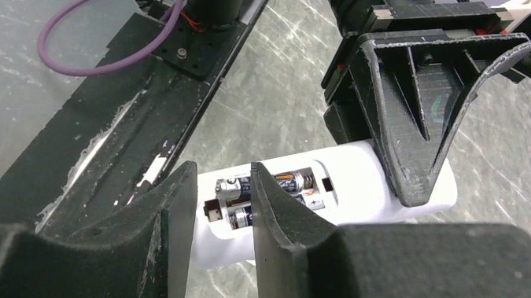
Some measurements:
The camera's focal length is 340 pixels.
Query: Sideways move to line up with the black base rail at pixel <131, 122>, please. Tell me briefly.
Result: Something like 4.0 inches to the left.
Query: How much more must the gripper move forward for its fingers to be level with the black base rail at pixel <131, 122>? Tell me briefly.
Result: The black base rail at pixel <131, 122>: 5.8 inches.
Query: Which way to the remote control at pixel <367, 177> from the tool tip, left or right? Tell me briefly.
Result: Right!
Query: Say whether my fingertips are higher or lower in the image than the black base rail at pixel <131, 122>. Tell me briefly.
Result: In the image, the fingertips appear lower than the black base rail at pixel <131, 122>.
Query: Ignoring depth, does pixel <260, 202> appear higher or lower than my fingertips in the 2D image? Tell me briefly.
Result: In the 2D image, pixel <260, 202> appears lower than the fingertips.
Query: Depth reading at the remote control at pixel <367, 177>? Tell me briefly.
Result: I'd estimate 6.5 inches.
